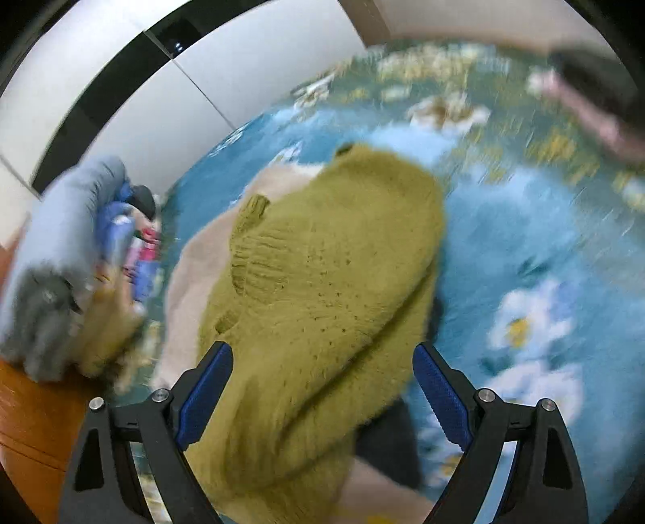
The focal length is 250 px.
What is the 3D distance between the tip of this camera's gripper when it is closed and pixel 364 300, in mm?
42

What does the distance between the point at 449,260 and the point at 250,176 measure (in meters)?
0.553

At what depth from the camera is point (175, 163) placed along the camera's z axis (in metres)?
1.094

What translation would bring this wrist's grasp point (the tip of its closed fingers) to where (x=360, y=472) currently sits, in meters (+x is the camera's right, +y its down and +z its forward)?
(0.032, 0.125, 0.024)

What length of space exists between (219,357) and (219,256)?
23.2 centimetres

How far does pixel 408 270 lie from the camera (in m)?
0.164

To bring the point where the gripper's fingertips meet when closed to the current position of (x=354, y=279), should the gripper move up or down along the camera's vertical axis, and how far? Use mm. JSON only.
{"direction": "up", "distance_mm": 33}

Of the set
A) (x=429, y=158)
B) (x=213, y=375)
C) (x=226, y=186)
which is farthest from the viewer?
(x=226, y=186)

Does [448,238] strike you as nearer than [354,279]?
No

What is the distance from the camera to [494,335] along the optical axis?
0.178 m

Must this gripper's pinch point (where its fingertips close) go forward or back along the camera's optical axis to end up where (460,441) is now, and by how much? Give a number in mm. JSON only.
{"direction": "back", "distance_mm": 73}

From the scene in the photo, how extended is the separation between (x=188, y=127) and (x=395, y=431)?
147.4cm

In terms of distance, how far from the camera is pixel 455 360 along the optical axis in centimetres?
18.7

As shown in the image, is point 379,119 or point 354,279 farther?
point 379,119

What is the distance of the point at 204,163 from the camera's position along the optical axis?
42.25 inches

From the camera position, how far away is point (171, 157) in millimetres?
1062

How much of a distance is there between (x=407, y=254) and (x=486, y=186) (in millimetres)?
197

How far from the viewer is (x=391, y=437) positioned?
16.7 centimetres

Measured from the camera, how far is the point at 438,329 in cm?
21.0

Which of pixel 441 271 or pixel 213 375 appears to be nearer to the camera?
pixel 213 375

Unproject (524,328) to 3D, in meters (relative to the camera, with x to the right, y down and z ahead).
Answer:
(0.182, 0.047, 0.164)

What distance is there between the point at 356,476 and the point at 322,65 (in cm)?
171.3

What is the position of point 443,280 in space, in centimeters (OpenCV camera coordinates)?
(12.3, 0.4, 23.0)

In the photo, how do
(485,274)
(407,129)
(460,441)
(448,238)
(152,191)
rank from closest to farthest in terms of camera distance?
(460,441)
(485,274)
(448,238)
(407,129)
(152,191)

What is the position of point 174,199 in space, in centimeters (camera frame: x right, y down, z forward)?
(-71.8, -37.5, 101.3)

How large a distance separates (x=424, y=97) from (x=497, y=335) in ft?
1.755

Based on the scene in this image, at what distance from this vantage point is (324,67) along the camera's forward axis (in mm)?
1103
